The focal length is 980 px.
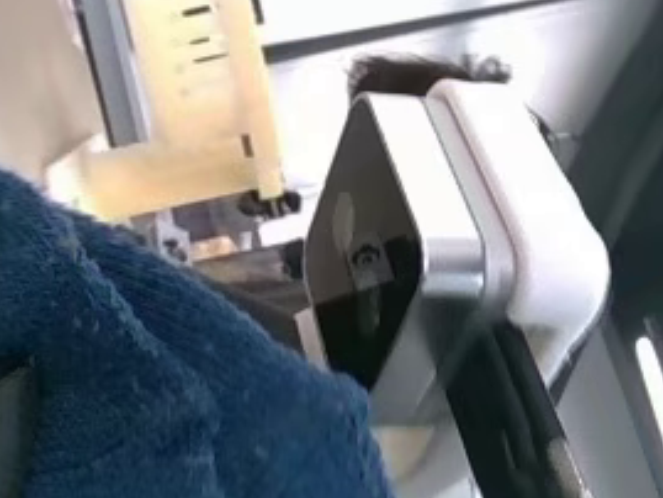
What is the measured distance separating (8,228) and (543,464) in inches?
2.61

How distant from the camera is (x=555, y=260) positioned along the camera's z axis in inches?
4.90

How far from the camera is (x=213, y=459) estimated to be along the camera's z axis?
100mm

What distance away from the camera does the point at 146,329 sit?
102 millimetres

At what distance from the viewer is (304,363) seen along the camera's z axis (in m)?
0.11

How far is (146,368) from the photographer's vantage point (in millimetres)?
98

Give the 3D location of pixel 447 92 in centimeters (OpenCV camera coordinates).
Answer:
(1.7, -2.3, 14.8)

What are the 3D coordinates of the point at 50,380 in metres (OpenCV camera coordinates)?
(-0.028, 0.013, 0.095)

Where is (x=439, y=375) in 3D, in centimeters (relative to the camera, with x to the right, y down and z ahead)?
(1.4, 1.7, 12.8)

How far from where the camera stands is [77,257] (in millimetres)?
95

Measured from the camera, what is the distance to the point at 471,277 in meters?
0.12

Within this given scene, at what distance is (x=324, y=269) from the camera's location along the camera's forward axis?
6.26 inches

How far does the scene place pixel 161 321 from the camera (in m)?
0.10
